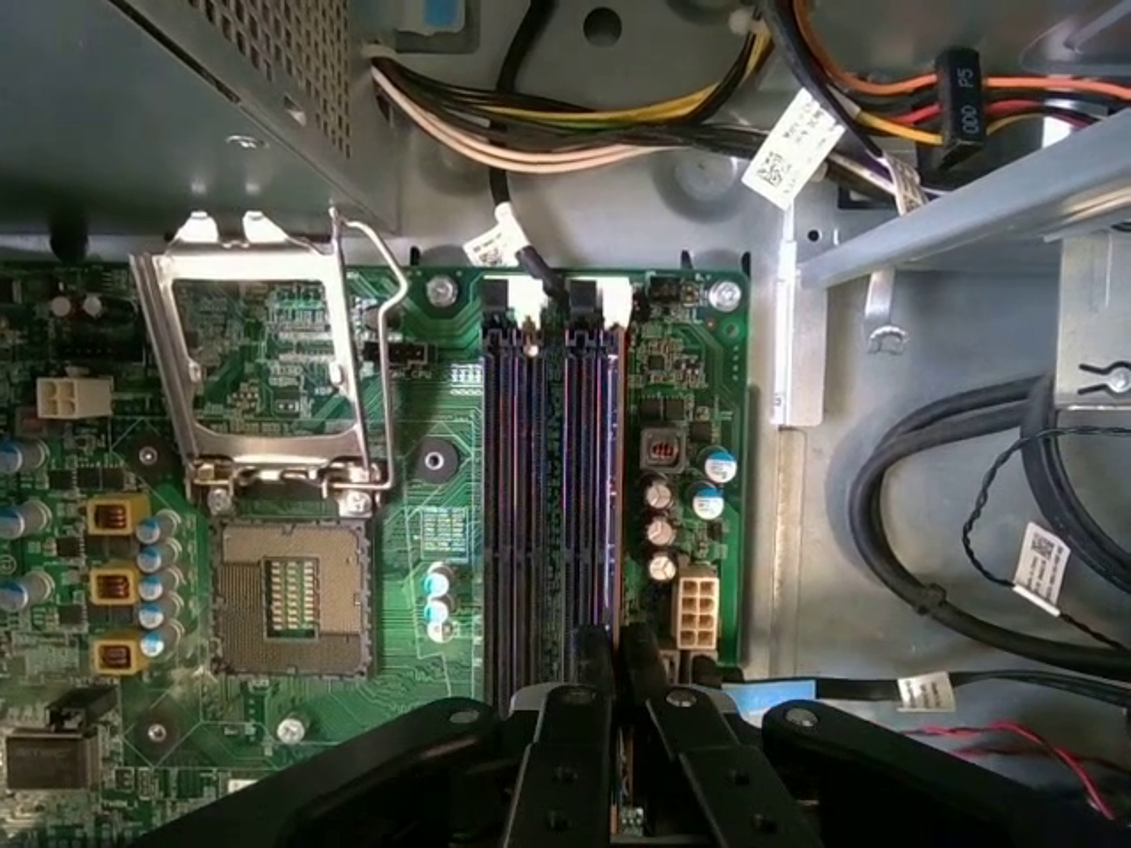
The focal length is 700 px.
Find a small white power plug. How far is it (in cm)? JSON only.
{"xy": [690, 610], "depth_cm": 17.4}
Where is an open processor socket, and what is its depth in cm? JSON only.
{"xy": [292, 592], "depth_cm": 18.3}
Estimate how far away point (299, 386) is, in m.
0.180
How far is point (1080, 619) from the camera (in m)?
0.195
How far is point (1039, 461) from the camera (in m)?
0.167
